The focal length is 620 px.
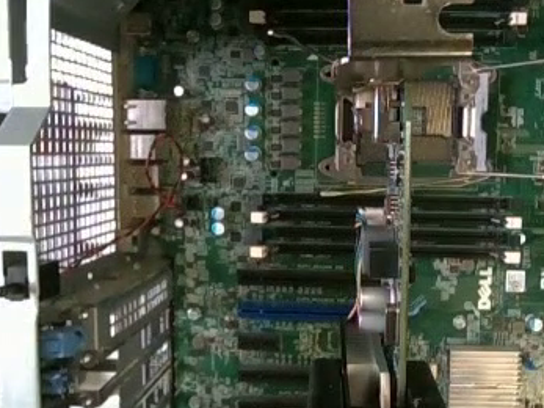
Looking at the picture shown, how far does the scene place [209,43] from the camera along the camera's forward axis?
0.38 metres

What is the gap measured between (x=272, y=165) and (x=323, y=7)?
98 mm

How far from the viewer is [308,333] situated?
38.1cm

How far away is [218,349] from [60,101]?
184 millimetres

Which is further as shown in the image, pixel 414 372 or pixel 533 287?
pixel 533 287

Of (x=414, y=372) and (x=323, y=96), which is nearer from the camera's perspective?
(x=414, y=372)

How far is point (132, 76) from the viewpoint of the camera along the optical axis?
14.52 inches

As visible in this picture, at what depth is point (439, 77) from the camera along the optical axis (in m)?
0.35

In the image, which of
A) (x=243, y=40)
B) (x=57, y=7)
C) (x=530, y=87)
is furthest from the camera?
(x=243, y=40)

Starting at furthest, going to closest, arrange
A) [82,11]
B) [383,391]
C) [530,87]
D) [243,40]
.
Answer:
[243,40], [530,87], [82,11], [383,391]

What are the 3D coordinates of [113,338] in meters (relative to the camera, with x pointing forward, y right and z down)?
(0.303, -0.076, 0.065)

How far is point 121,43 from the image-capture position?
353mm

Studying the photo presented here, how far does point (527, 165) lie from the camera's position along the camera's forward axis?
35.1 cm

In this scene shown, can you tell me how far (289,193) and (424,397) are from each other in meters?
0.25

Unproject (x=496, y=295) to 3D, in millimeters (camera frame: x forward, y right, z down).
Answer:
(361, 135, 55)

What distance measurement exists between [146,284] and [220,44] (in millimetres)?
148

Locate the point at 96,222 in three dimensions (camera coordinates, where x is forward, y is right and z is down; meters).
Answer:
(0.326, -0.090, 0.009)

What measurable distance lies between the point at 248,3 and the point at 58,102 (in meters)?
0.14

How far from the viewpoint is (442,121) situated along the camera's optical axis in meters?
0.35

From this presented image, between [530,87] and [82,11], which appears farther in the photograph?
[530,87]

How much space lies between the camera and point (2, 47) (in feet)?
1.38

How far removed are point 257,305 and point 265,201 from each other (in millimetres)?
66

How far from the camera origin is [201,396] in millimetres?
397
